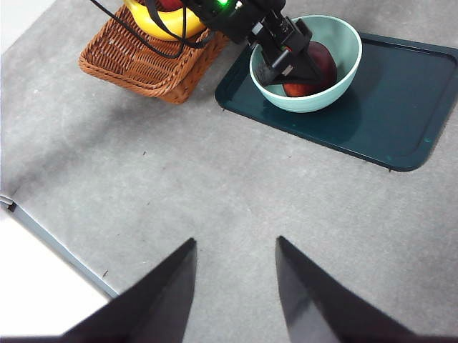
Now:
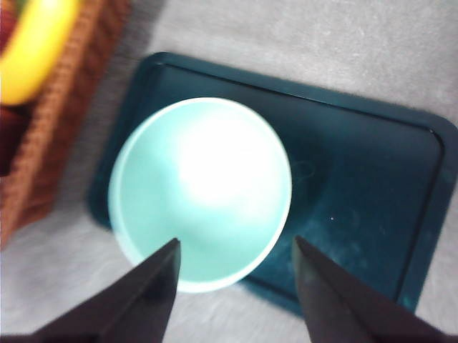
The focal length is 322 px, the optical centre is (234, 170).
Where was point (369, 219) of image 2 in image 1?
[406, 102]
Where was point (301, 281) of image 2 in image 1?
on the gripper
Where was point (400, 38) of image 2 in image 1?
[433, 17]
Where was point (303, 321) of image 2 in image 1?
[354, 158]
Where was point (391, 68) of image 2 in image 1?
[427, 31]
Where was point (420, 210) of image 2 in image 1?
[439, 97]
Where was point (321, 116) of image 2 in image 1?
[380, 51]
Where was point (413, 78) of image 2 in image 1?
[440, 36]
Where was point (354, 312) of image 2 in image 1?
on the gripper
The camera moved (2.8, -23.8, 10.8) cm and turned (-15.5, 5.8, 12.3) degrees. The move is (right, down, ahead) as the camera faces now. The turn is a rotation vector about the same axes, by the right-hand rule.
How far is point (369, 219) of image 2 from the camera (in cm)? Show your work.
Match in image 1: (406, 102)
Lens distortion: small
Without the rotation = (406, 102) rotated by (15.5, -5.8, -12.3) degrees = (354, -26)
Shift in y = -26 − 219 = -245 px
Pixels from centre = -26 − 170 = -196 px
Depth = (focal length × move down − pixels from centre × move ahead) ÷ shift = (322 × (-23.8) − (-196) × 10.8) ÷ (-245) = (-7663.6 − (-2116.8)) ÷ (-245) = -5546.8 ÷ (-245) = 22.6 cm
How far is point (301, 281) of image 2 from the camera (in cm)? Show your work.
Match in image 1: it moves with the camera, so can't triangulate
Depth ≈ 10.7 cm
